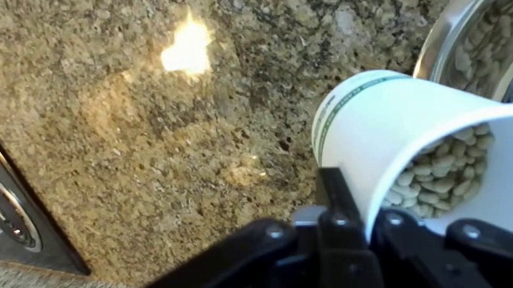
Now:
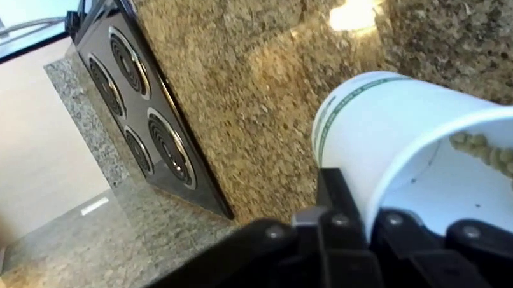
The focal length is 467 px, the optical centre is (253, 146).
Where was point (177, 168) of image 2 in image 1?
[16, 231]
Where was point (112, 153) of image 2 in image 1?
out of view
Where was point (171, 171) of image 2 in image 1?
[8, 236]
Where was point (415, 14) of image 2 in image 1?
[259, 48]
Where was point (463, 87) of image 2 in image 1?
[308, 109]
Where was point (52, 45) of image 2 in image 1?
out of view
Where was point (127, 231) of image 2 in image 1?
out of view
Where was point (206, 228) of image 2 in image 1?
out of view
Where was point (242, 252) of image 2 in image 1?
on the gripper
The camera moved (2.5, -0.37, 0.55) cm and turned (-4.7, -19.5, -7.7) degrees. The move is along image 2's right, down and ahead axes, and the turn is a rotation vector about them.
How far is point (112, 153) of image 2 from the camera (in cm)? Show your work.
Same point in image 1: out of view, so can't triangulate
Depth by eye ~ 182.0 cm
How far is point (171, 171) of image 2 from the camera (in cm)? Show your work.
Same point in image 1: (8, 236)
Lens distortion: small
Corrected for the turn = (8, 236) rotated by (4.7, 19.5, 7.7) degrees = (181, 169)
Disparity in x = 181 - 171 = 10 px
Pixels from centre = 181 - 253 = -72 px
Depth = (focal length * move right - pixels from centre * move ahead) / disparity = (467 * 2.5 - (-72) * 0.55) / 10 = (1167.5 - (-39.6)) / 10 = 1207.1 / 10 = 120.7 cm
